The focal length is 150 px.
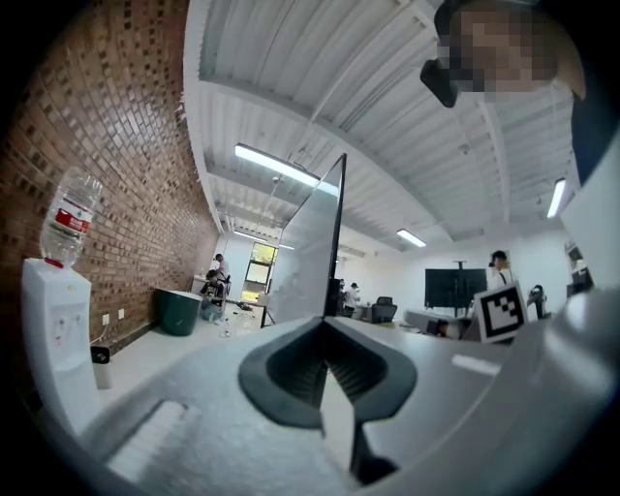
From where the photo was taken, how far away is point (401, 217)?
2694 mm

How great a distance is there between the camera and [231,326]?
2.359 meters

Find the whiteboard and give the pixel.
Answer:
[316,247]

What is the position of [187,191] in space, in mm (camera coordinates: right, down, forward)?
(-1655, -726, 1482)

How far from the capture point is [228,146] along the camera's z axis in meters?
1.618

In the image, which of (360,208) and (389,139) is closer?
(389,139)

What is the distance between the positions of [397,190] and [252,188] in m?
2.351

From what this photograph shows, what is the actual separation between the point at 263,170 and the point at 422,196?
256.1cm

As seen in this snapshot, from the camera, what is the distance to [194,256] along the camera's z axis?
7.703 feet

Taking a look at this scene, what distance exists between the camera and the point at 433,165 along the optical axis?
1.389 metres

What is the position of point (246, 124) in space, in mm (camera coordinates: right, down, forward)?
(-786, -1422, 1307)

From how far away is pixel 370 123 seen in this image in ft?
3.838

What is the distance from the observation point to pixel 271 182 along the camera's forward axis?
233.9 centimetres

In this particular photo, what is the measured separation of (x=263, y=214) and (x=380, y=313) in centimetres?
326.9

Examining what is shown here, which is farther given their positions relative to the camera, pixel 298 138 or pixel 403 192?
pixel 403 192

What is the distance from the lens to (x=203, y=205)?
219.6 cm

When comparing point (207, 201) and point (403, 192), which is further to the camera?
point (207, 201)

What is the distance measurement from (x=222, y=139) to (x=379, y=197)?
2517 mm
